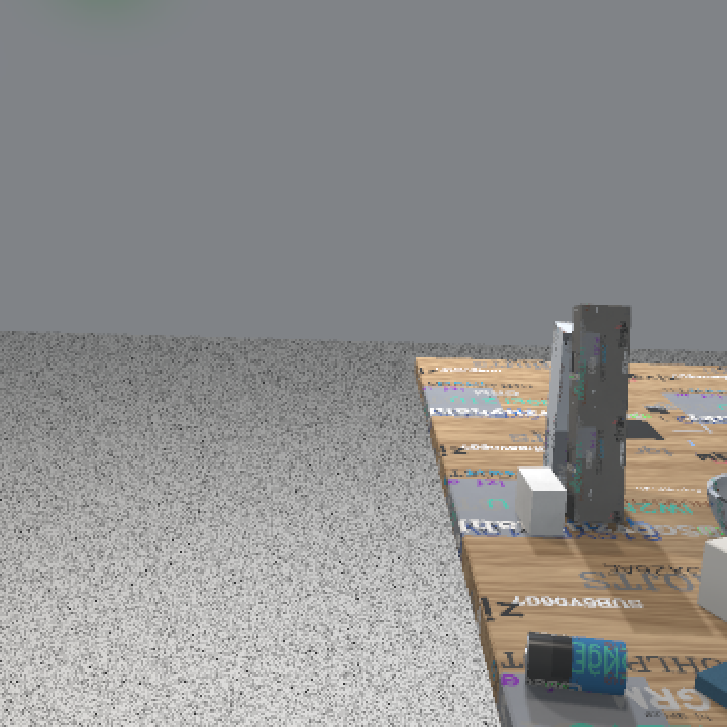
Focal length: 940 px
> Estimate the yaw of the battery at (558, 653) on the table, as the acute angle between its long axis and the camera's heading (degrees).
82 degrees
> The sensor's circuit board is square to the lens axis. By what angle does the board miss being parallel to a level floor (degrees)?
76 degrees
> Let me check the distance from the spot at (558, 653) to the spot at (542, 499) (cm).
24 cm
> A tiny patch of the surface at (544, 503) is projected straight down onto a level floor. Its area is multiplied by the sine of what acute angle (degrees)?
0 degrees
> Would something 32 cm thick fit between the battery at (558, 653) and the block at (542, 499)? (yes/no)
no
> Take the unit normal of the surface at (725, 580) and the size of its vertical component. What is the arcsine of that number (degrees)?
0 degrees
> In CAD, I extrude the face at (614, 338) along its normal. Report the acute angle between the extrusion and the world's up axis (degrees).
76 degrees
